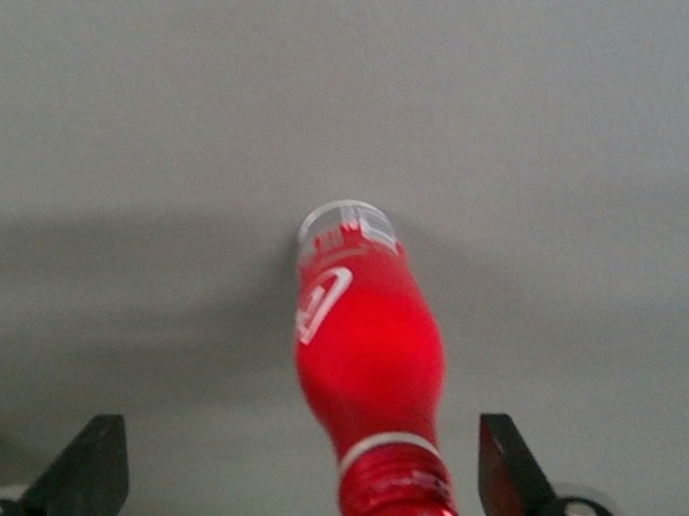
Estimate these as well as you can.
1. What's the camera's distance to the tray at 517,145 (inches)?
I can't find the tray in this picture.
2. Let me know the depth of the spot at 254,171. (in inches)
11.2 inches or so.
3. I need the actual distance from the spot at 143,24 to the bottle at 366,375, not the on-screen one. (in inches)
7.3 inches
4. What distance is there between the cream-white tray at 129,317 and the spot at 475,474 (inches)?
I can't see the cream-white tray here.
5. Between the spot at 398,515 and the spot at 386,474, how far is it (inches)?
I'd say 0.4 inches.
